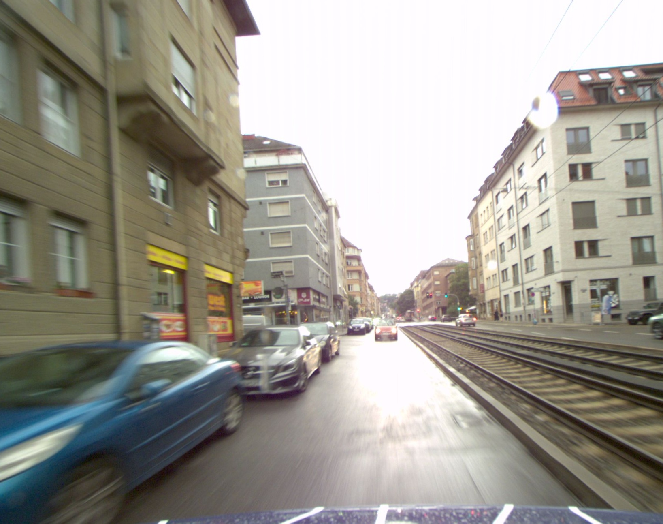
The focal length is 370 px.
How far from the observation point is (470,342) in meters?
18.8

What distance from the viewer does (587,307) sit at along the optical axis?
1170 inches

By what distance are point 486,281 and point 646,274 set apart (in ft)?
90.2

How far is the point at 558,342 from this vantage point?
14687mm

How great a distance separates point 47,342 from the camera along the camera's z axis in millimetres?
8164

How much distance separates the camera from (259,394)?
686cm

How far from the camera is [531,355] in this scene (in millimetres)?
12187

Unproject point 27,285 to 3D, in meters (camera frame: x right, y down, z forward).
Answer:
(-5.77, 0.54, 8.13)

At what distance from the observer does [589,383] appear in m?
6.98

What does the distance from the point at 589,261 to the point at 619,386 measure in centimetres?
3009

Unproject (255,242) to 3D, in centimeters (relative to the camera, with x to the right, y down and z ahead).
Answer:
(-658, -158, 3591)

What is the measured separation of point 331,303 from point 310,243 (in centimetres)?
1142

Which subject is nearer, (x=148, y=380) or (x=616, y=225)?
(x=148, y=380)

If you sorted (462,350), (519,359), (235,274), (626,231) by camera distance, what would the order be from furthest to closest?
(626,231) > (235,274) > (462,350) > (519,359)

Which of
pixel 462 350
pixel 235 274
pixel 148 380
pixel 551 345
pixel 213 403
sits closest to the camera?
pixel 148 380

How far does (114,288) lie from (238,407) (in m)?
6.33

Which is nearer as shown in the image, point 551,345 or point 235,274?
point 551,345

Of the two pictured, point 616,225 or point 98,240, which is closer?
point 98,240

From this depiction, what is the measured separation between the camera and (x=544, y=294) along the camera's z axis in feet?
115

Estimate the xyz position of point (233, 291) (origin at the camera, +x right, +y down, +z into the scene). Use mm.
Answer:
(-4232, 1460, 17482)

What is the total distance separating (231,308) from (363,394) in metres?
10.9

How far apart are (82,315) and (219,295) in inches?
330

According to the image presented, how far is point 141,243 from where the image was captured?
11.5m
